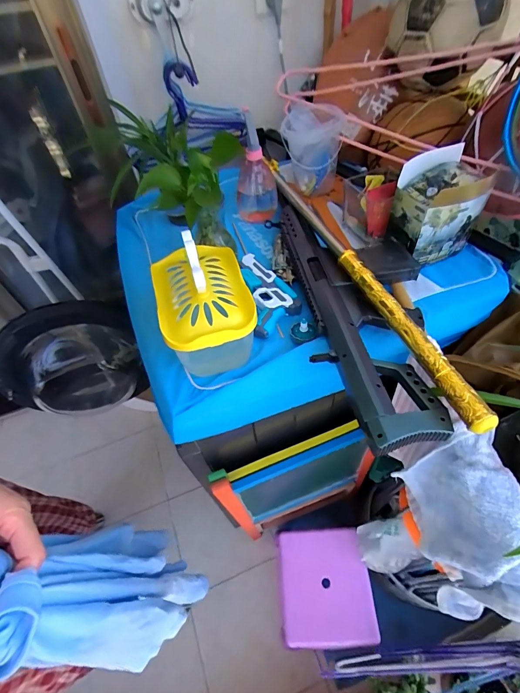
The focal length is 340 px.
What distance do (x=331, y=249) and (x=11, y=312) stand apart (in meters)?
1.158

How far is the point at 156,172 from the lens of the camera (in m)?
0.499

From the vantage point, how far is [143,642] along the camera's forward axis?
0.455 m

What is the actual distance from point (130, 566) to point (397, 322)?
0.484m

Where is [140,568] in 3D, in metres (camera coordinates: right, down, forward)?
(-0.171, 0.316, 0.480)

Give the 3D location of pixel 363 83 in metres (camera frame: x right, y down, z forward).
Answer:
(0.213, -0.543, 0.696)

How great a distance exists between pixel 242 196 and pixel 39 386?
720mm

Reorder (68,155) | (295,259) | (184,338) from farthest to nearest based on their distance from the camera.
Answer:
1. (68,155)
2. (295,259)
3. (184,338)

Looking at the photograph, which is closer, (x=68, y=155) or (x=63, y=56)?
(x=63, y=56)

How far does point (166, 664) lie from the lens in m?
0.981

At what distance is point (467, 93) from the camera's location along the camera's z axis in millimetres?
668

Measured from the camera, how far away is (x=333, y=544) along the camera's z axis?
86.6 cm

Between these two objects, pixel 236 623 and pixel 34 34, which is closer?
pixel 236 623

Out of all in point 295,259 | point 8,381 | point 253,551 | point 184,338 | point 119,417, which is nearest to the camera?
point 184,338

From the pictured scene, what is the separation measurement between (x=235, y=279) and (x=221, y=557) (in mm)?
1005

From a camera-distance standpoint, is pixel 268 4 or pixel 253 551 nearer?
pixel 268 4

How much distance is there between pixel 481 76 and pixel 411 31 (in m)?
0.158

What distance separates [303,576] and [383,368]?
2.278ft

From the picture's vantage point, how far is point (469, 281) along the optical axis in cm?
57.4

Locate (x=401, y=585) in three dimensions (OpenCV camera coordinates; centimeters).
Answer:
(35.2, 59.4, 83.9)

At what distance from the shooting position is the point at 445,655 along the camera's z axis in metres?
0.708

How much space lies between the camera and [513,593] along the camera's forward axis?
34.0 cm

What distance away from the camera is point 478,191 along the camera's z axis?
1.623 ft
